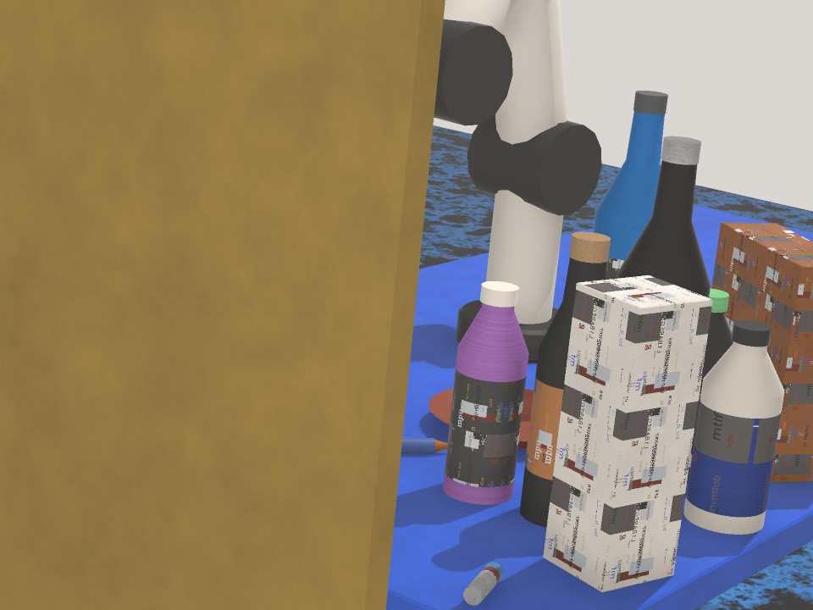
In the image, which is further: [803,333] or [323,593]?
[803,333]

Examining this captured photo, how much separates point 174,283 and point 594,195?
521.0cm

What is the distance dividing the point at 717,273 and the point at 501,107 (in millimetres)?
288

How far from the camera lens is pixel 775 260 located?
1573 millimetres

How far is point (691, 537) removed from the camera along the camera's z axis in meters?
1.446

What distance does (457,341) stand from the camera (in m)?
1.895

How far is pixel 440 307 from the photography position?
2.027m

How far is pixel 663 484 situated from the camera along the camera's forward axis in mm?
1334

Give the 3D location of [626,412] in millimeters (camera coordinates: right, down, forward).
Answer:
(155, 76, 1289)

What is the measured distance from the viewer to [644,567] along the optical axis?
1347 mm

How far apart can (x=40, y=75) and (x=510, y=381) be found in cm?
50.1

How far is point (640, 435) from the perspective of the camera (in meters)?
1.305

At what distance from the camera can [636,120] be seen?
1677 millimetres

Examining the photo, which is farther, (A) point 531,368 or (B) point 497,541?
(A) point 531,368

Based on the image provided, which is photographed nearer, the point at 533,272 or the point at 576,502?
the point at 576,502

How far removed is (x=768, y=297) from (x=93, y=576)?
0.696 m

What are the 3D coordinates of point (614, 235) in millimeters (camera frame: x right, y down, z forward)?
(192, -64, 1683)
